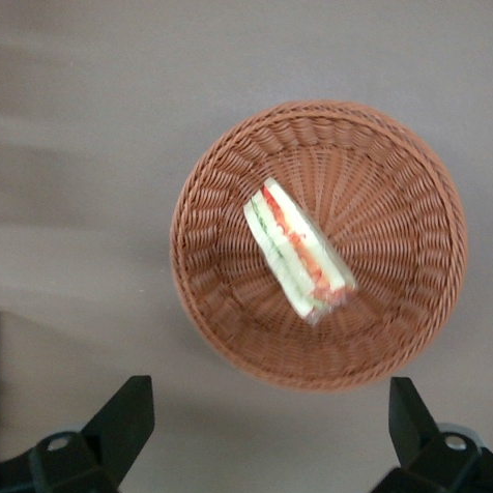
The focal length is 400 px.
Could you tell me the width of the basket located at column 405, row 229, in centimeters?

28.9 cm

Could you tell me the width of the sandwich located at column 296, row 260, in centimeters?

5.4 cm

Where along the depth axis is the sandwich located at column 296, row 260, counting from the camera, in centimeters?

34.8 cm

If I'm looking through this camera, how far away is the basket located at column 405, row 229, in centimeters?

42.9 cm

